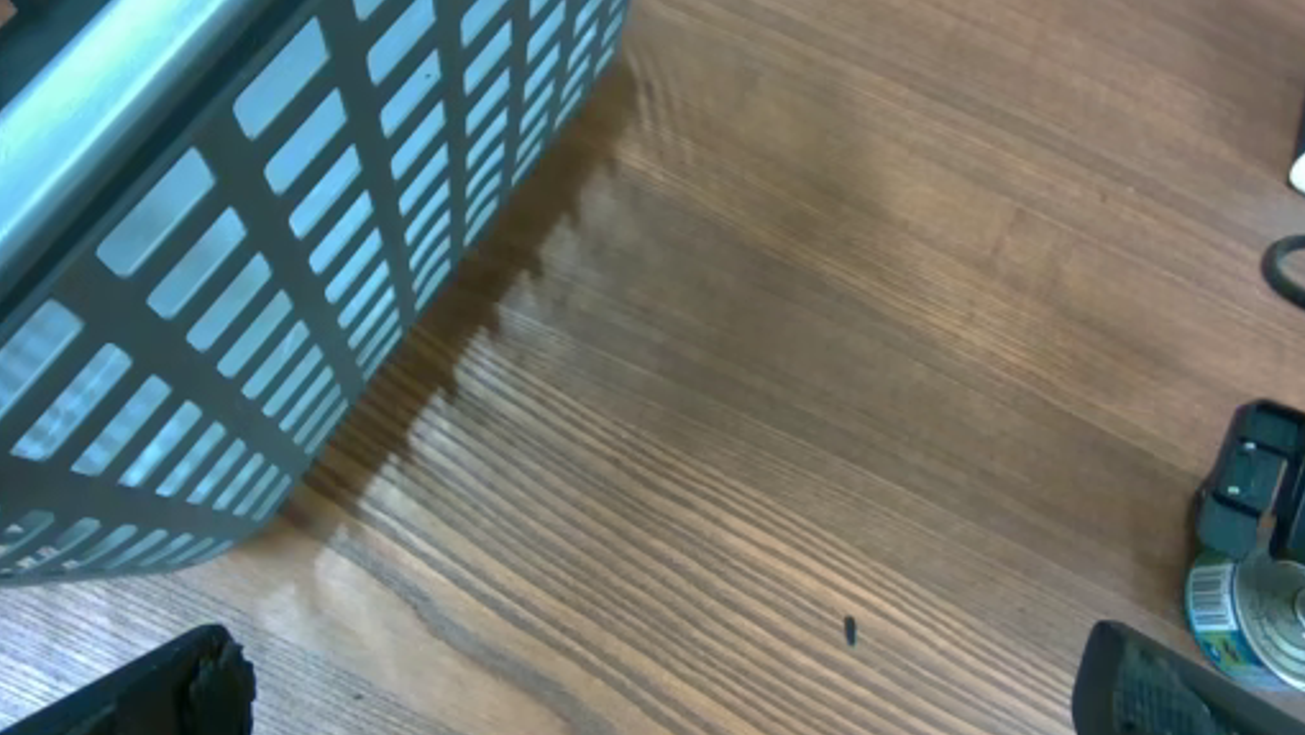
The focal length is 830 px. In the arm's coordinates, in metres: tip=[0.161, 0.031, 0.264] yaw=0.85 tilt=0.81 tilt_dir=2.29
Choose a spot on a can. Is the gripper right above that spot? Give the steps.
Can: pixel (1285, 626)
Going straight down, the gripper lands at: (572, 670)
Offset right in the picture ~ 0.304 m
Offset up in the picture ~ 0.019 m
Picture right, in the arm's axes = (cos(yaw), sin(yaw)) = (cos(0.85), sin(0.85)) = (0.660, 0.751)
Picture up, in the arm's axes = (-sin(yaw), cos(yaw)) = (-0.751, 0.660)
Move = offset right * picture right + offset up * picture up = 0.304 * (0.660, 0.751) + 0.019 * (-0.751, 0.660) = (0.186, 0.241) m
New position = tip + move = (0.161, 0.031) + (0.186, 0.241) = (0.347, 0.272) m
Distance to move = sqrt(0.186**2 + 0.241**2) = 0.304 m
Lined up (within 0.02 m)? 0.304 >= 0.02, so no
